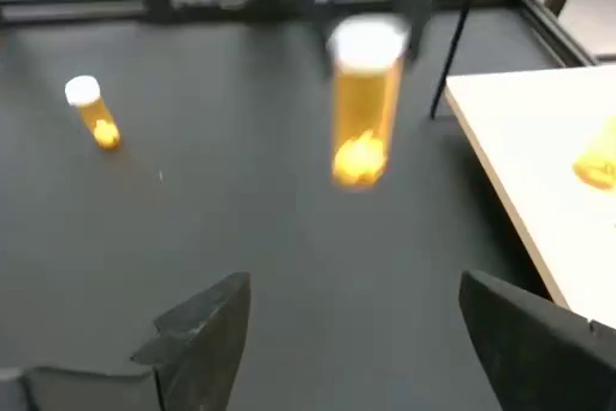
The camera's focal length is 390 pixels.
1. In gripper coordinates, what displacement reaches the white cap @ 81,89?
218 millimetres left, 43 millimetres up and 260 millimetres forward.
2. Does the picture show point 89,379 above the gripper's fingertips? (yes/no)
No.
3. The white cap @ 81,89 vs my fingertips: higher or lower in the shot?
Higher.
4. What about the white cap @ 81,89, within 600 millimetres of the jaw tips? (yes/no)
Yes.
